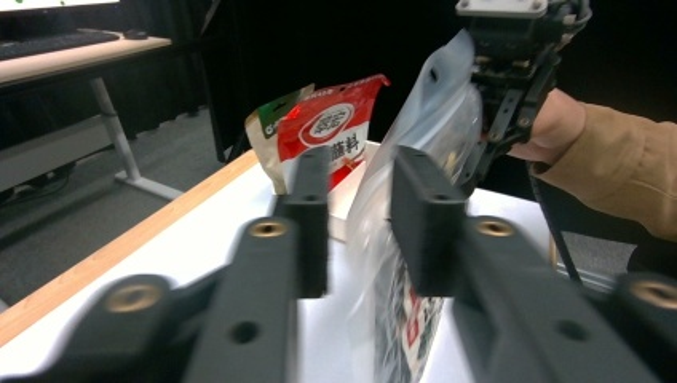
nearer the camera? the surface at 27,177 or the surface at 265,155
The surface at 265,155

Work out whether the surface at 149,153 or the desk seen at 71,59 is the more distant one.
The surface at 149,153

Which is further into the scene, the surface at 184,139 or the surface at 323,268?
The surface at 184,139

